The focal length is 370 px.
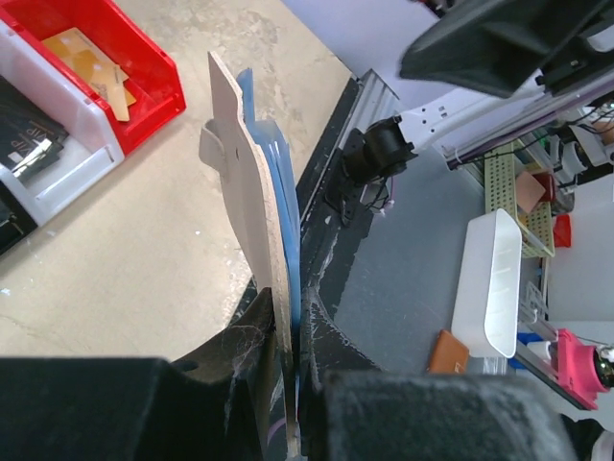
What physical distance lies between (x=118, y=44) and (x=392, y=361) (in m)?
0.625

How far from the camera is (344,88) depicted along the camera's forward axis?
791 millimetres

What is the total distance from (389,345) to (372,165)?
12.28 inches

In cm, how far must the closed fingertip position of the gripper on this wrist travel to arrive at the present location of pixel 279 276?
4.6

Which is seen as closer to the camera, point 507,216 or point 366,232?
point 366,232

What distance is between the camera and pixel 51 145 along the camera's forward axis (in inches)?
16.41

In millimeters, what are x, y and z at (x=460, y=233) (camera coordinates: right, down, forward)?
(353, 0, 882)

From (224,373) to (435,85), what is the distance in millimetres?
900

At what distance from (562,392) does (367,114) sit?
829mm

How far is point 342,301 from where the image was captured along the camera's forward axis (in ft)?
2.012

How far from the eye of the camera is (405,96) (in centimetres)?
88.7

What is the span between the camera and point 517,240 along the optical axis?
2.793 ft

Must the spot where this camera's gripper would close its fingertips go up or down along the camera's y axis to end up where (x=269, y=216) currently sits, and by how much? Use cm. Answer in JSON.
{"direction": "up", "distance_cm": 3.0}

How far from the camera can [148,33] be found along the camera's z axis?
54.8 cm

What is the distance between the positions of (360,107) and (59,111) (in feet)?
1.846

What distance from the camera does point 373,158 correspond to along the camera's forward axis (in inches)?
24.70

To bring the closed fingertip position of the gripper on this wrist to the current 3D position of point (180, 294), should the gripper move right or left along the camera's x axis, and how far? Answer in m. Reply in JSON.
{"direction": "left", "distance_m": 0.157}

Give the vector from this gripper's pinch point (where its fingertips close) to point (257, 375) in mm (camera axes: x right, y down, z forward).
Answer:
(-5, 8, -61)

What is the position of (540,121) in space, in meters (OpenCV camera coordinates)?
(0.486, -0.238, 0.785)

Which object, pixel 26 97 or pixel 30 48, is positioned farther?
pixel 26 97

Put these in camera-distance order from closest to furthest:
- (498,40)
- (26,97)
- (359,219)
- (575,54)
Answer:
(498,40) → (26,97) → (575,54) → (359,219)

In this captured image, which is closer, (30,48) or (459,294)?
(30,48)

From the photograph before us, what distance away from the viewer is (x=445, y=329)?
746 millimetres

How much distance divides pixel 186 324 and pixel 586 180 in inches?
57.67

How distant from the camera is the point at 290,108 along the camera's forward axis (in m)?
0.677

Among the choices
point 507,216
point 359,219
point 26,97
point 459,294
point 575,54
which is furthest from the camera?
point 507,216

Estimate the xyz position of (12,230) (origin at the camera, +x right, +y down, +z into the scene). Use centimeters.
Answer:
(-28.8, -0.3, 35.5)
